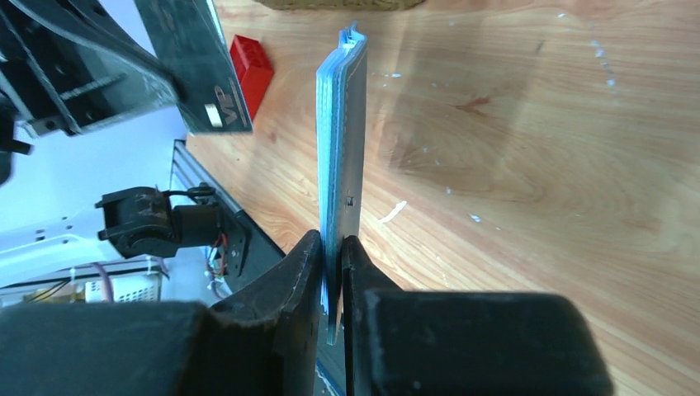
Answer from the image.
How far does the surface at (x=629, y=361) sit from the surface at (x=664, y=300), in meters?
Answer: 0.034 meters
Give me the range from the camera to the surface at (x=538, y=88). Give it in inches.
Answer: 7.6 inches
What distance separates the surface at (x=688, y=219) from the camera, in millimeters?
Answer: 148 millimeters
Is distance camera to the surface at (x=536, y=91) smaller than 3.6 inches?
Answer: no
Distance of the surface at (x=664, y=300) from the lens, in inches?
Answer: 6.0 inches
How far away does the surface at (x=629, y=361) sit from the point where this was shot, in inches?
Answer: 6.4 inches
